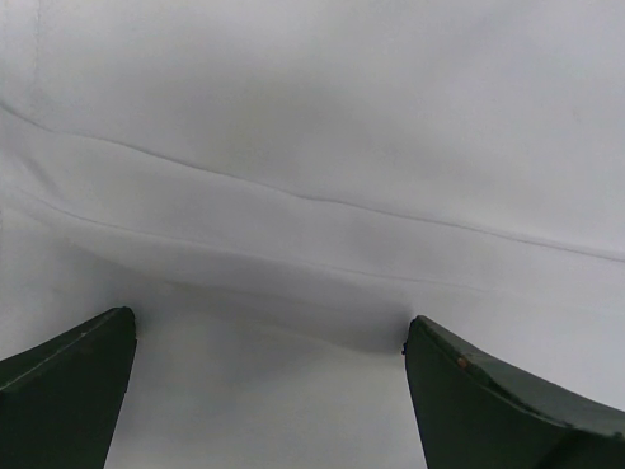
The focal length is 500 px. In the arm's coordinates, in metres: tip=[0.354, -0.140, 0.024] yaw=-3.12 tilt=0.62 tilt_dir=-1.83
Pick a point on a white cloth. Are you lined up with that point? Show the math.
White cloth: pixel (282, 155)
Going straight down, the gripper lands at: (263, 312)
Gap right in the picture: about 0.006 m
Gap up in the picture: about 0.048 m
Picture right, in the arm's axes = (cos(yaw), sin(yaw)) = (cos(-3.12), sin(-3.12)) = (-1.000, -0.022)
Picture up, in the arm's axes = (-sin(yaw), cos(yaw)) = (0.022, -1.000)
Move = gap right * picture right + gap up * picture up = 0.006 * (-1.000, -0.022) + 0.048 * (0.022, -1.000) = (-0.005, -0.048) m
Target = tip + move = (0.354, -0.140) + (-0.005, -0.048) = (0.349, -0.188) m
Length of the move = sqrt((-0.005)^2 + (-0.048)^2) = 0.048 m
Lined up (within 0.02 m)? 0.048 >= 0.02, so no
